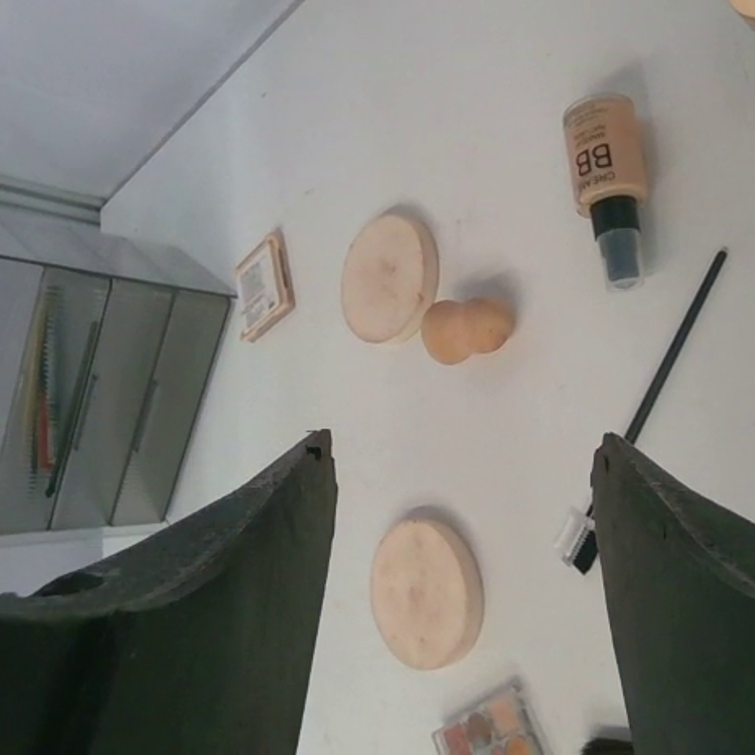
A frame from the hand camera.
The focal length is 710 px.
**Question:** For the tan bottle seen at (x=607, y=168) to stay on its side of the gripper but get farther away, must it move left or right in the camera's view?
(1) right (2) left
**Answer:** 1

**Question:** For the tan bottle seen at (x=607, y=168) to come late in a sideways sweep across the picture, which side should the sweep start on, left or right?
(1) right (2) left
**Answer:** 2

